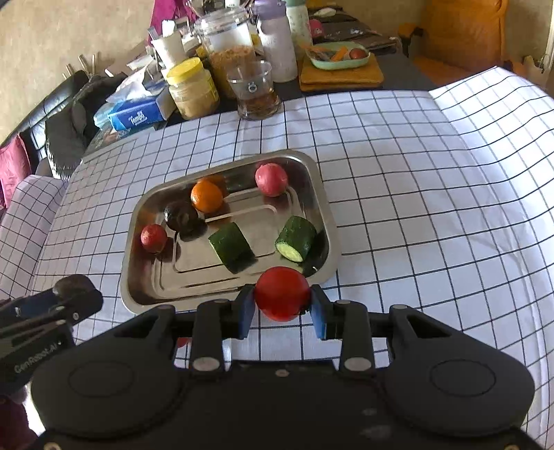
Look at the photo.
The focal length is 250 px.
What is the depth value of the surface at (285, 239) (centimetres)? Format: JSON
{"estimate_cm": 25.6}

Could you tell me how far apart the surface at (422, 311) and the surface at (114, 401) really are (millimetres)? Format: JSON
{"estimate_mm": 261}

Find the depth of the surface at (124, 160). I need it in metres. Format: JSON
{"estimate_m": 0.456}

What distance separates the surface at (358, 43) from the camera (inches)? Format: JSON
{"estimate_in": 22.0}

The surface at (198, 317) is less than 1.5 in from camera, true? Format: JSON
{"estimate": false}

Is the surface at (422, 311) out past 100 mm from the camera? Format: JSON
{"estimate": true}

